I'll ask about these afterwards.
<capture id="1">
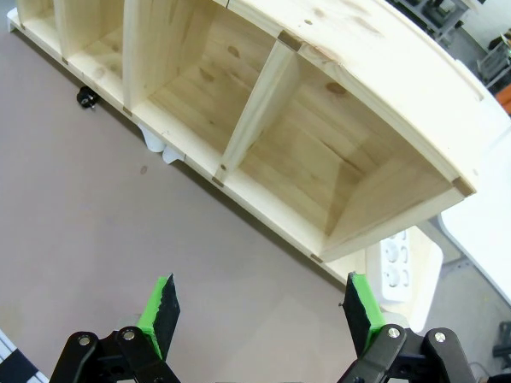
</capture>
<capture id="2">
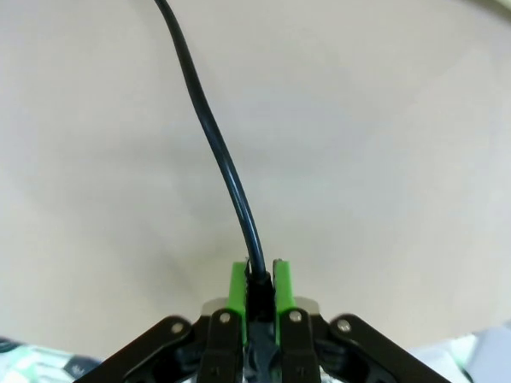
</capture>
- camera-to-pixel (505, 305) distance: 0.301 m
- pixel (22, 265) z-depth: 0.218 m
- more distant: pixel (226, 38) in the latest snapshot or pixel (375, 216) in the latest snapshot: pixel (375, 216) in the latest snapshot
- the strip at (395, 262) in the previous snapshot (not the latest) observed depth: 0.472 m
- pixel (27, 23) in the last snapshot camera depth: 0.193 m
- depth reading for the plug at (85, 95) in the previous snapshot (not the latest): 0.492 m
